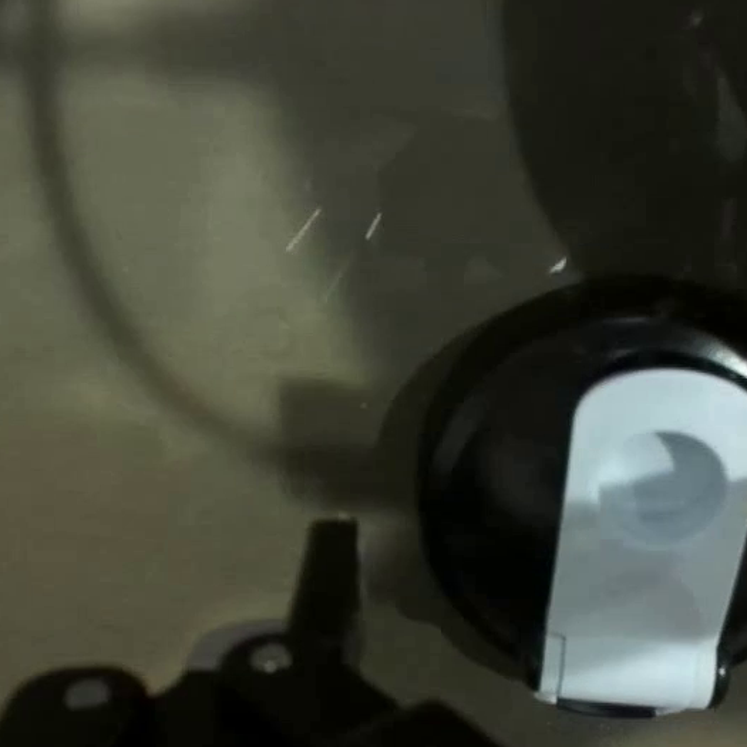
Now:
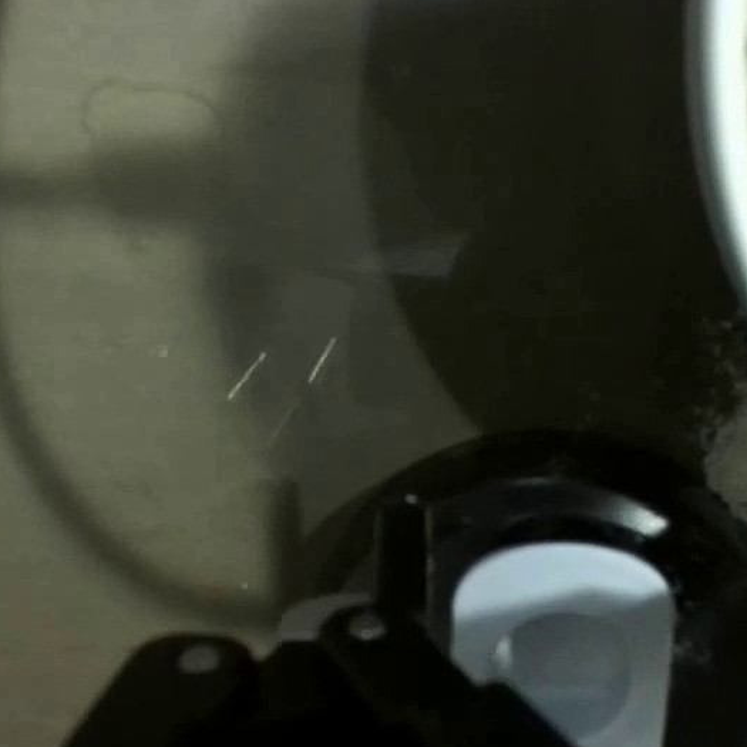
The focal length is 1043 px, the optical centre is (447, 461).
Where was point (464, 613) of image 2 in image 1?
[580, 433]
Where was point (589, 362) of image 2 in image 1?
[691, 216]
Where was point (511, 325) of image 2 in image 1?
[623, 177]
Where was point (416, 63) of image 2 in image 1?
out of view
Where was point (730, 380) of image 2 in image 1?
out of view
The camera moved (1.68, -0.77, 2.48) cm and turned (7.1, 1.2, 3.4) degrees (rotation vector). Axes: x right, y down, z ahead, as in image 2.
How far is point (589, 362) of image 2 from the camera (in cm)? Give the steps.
Match in image 1: (691, 216)
Lens distortion: small
With the camera's turn undone = (691, 216) rotated by (-7.1, -1.2, -3.4) degrees = (652, 337)
Disparity in x = 652 - 589 = 63 px
Pixels from centre = 652 - 447 = 205 px
Depth = (focal length · move right - pixels from centre · move ahead) / disparity = (1043 · 1.68 - 205 · 2.48) / 63 = (1752.24 - 508.4) / 63 = 1243.84 / 63 = 19.7 cm
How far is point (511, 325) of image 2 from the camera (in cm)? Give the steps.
Match in image 1: (623, 177)
Lens distortion: small
With the camera's turn undone = (623, 177) rotated by (-7.1, -1.2, -3.4) degrees = (583, 304)
Disparity in x = 583 - 511 = 72 px
Pixels from centre = 583 - 447 = 136 px
Depth = (focal length · move right - pixels from centre · move ahead) / disparity = (1043 · 1.68 - 136 · 2.48) / 72 = (1752.24 - 337.28) / 72 = 1414.96 / 72 = 19.7 cm
